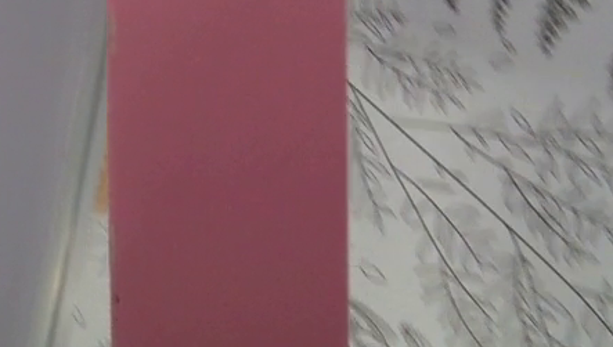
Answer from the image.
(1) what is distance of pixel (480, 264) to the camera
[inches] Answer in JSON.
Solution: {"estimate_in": 7}
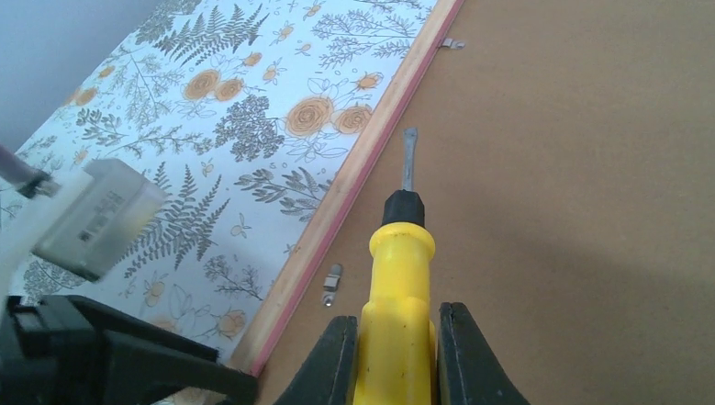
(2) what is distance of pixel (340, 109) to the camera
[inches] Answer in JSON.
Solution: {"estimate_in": 12}
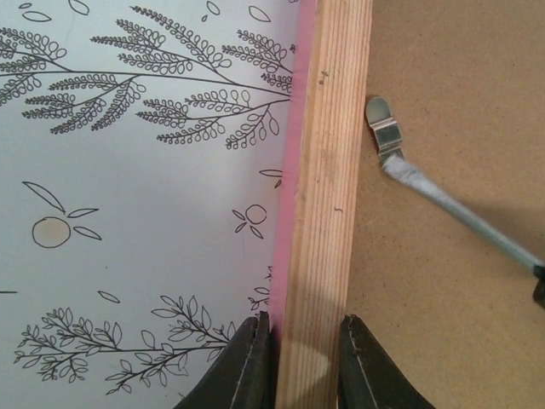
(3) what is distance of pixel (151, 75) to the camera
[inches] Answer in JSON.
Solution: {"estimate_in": 4}
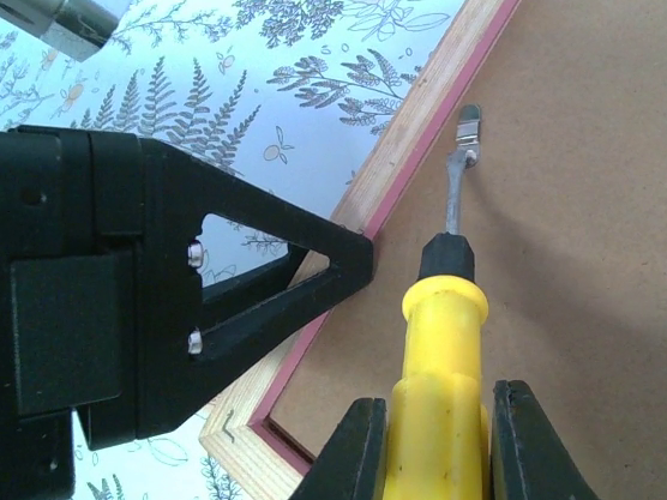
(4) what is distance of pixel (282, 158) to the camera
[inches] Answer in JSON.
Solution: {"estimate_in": 9}
